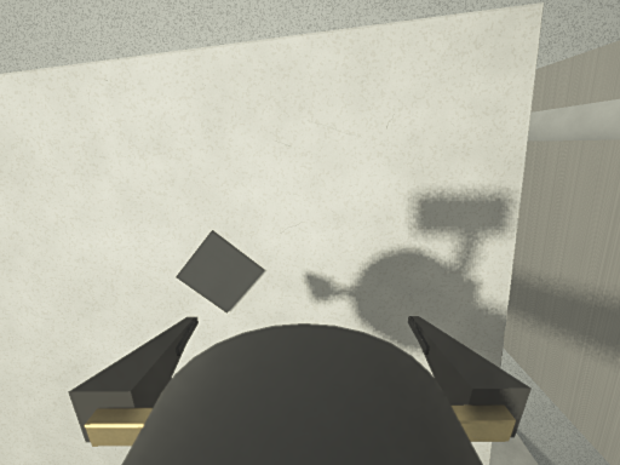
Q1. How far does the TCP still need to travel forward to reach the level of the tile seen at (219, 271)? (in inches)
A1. roughly 4.8 inches

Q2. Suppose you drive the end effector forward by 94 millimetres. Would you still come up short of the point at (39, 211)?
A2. yes

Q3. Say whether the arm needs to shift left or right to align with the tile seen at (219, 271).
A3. left

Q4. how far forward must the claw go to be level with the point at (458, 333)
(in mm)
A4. roughly 114 millimetres

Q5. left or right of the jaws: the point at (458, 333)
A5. right

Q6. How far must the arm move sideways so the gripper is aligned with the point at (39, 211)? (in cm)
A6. left: 23.9 centimetres

